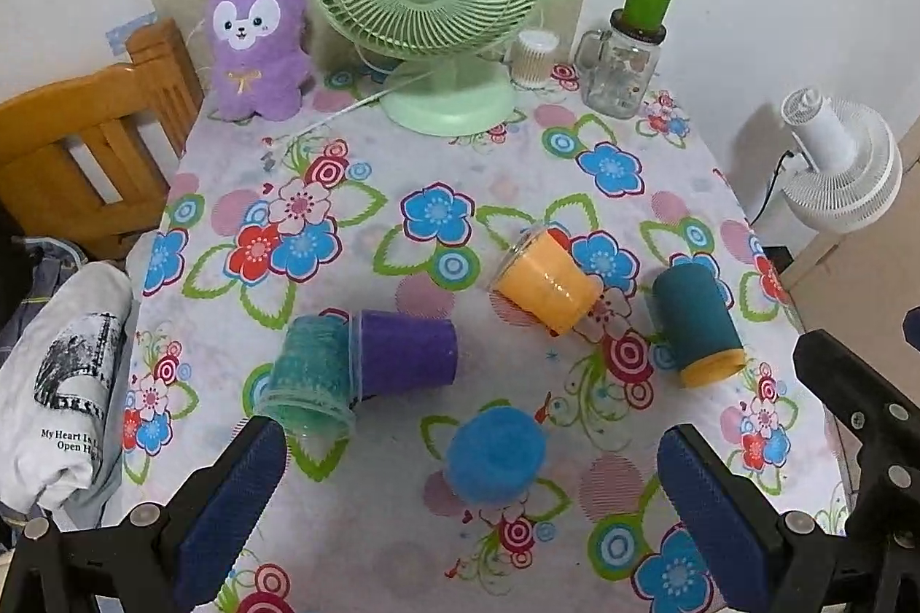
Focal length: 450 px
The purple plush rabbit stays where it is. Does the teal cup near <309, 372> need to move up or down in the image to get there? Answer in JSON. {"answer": "up"}
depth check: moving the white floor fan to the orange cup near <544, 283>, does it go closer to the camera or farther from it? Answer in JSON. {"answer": "closer"}
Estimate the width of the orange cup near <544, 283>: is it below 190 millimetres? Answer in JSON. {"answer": true}
